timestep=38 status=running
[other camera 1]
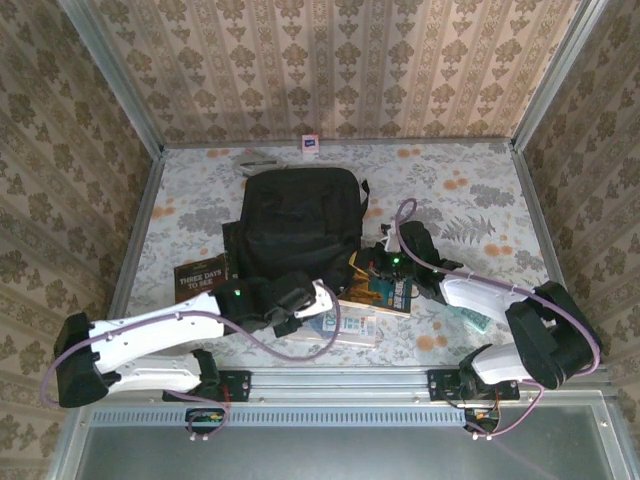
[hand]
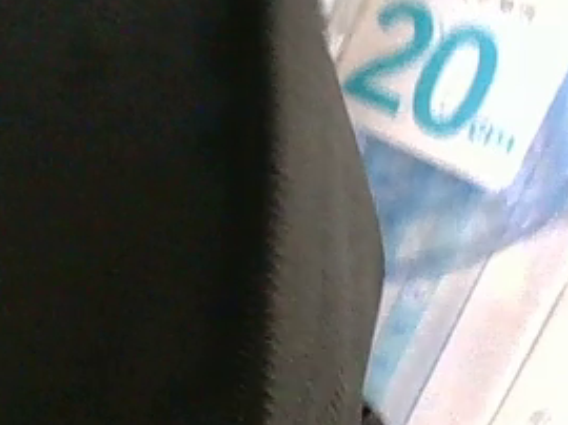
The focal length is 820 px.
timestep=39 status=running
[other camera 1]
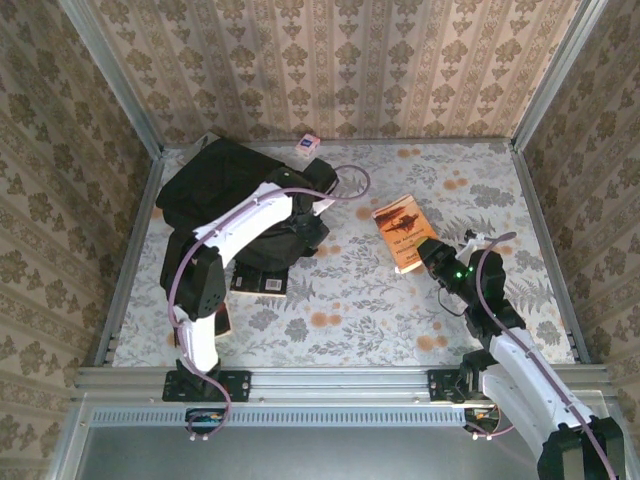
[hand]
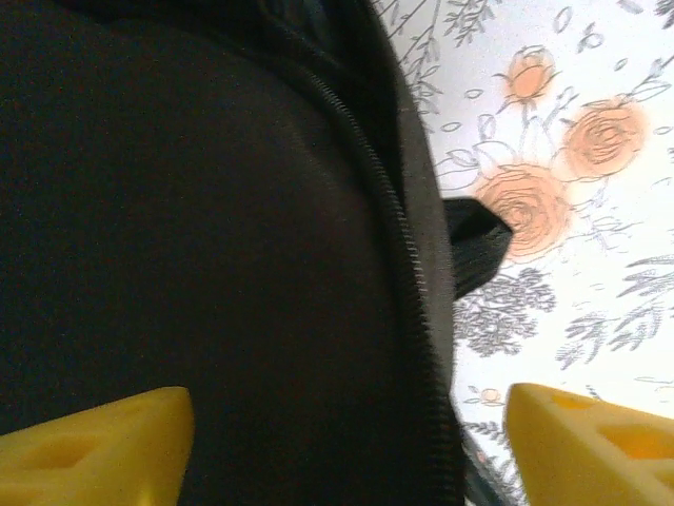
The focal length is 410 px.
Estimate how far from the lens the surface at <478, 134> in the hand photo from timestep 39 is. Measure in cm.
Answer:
about 17.3 cm
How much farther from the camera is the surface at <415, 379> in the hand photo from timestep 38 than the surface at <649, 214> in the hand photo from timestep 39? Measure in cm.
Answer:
3.9 cm
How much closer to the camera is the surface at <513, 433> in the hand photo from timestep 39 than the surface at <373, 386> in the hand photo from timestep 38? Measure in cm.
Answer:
11.9 cm
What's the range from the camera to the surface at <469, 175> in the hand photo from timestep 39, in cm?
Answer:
about 17.9 cm
